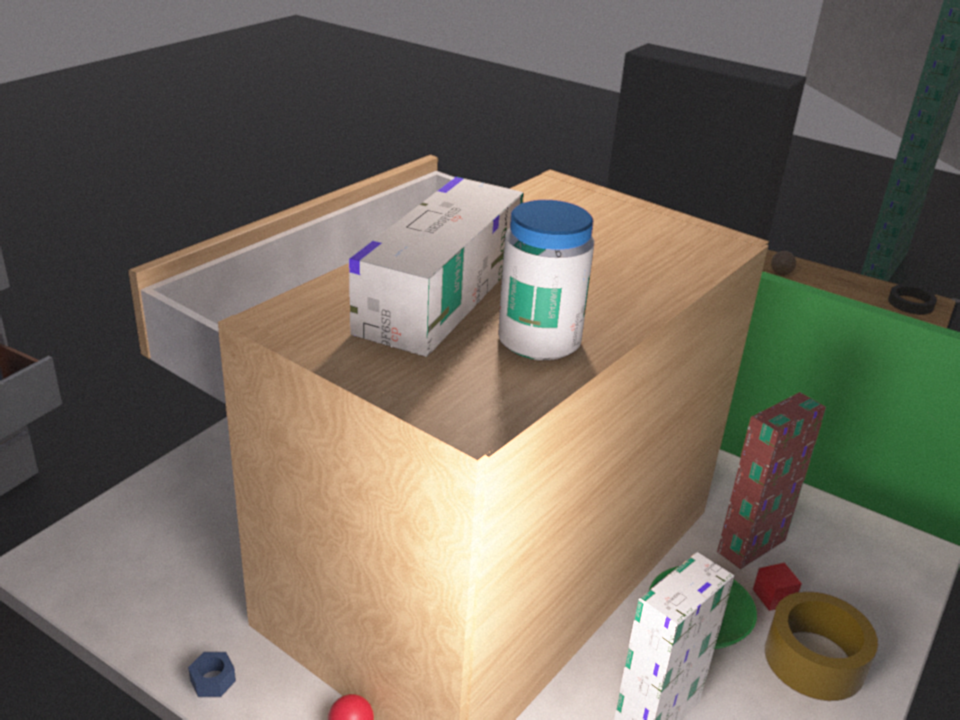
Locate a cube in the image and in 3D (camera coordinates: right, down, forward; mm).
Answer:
[775,584], at (323, 246, 1058)

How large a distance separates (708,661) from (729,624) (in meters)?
0.129

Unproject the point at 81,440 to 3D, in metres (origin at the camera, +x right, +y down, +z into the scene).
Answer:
(-1.103, 0.223, 2.678)

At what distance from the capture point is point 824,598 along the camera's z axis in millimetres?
1025

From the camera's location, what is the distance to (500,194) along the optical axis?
0.898 m

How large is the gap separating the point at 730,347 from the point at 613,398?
26.5 cm

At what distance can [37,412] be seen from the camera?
2.263 m

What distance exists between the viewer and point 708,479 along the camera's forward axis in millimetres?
1162

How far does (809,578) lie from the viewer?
111.7cm

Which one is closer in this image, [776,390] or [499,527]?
[499,527]

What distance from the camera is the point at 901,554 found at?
1.160 m

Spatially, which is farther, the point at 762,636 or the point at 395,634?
the point at 762,636

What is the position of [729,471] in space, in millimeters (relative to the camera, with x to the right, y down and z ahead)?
(329, 147, 1277)

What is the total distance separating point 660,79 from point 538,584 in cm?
254.2

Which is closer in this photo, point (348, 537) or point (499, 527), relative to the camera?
point (499, 527)

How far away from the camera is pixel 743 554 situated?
1110mm

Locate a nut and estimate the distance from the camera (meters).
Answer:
[212,683], 0.922 meters

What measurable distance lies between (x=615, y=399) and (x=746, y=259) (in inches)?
9.94

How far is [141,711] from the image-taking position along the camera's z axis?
1.955 m
